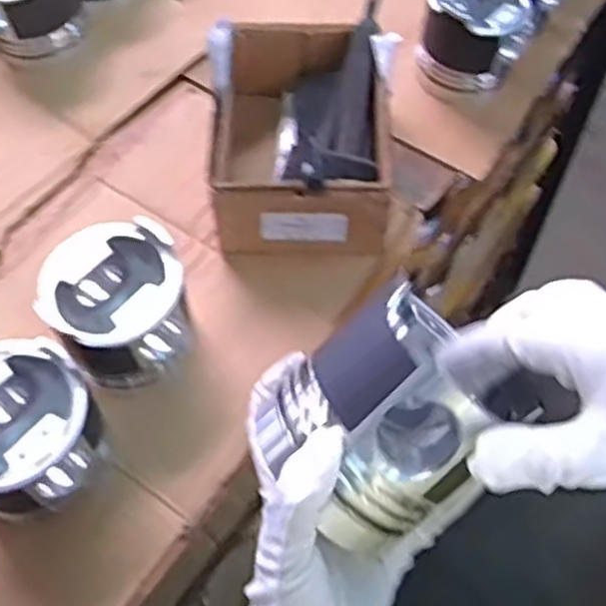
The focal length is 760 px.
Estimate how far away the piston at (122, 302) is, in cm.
57.4
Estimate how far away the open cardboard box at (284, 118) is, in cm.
66.8
